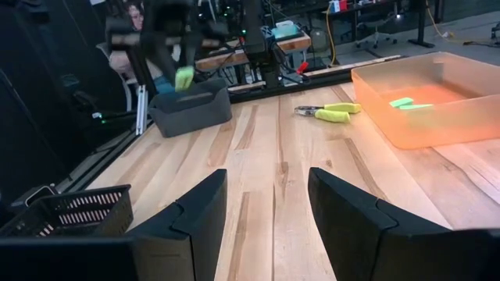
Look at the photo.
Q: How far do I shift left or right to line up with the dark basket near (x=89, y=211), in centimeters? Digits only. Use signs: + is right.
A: -24.4
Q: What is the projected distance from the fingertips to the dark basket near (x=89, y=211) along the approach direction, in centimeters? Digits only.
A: 21.2
